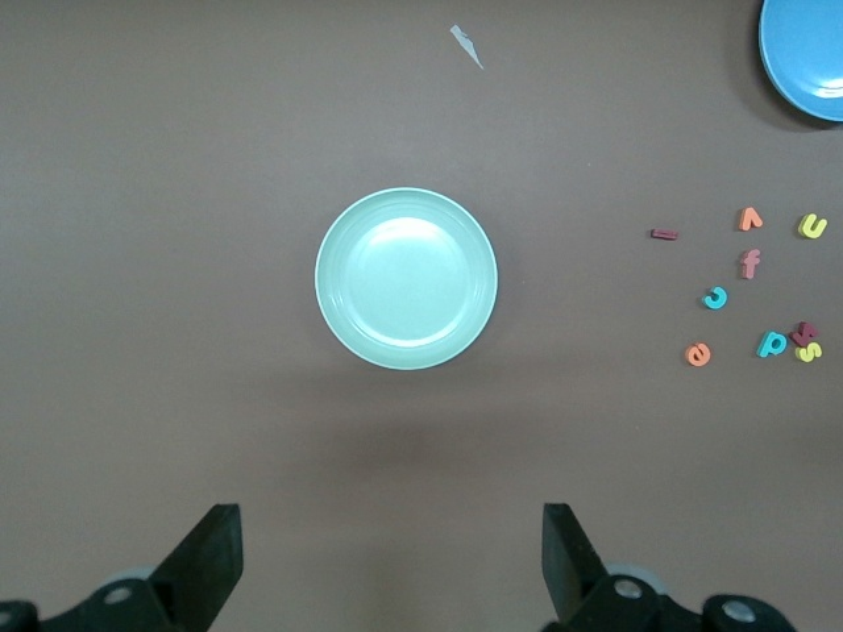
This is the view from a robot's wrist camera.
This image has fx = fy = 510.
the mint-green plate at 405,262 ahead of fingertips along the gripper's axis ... 41.5 cm
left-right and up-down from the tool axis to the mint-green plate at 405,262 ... left: 1.3 cm, up: 9.2 cm
